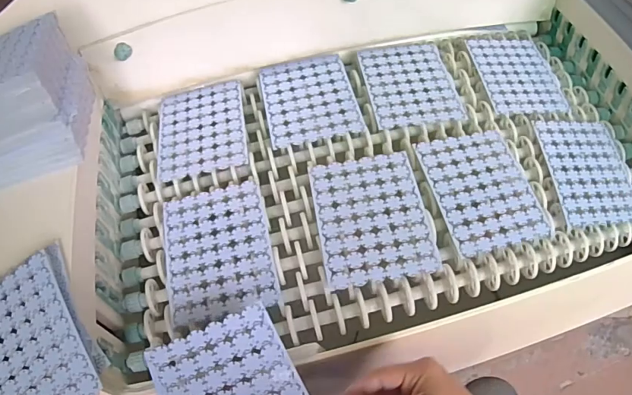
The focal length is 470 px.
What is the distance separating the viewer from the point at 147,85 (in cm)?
59.0

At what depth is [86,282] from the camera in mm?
414

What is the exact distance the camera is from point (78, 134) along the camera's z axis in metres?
0.45

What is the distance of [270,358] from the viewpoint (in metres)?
0.38

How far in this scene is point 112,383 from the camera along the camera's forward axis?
40.2cm

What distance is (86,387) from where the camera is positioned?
0.31 meters

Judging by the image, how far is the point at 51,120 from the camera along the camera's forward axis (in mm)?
408
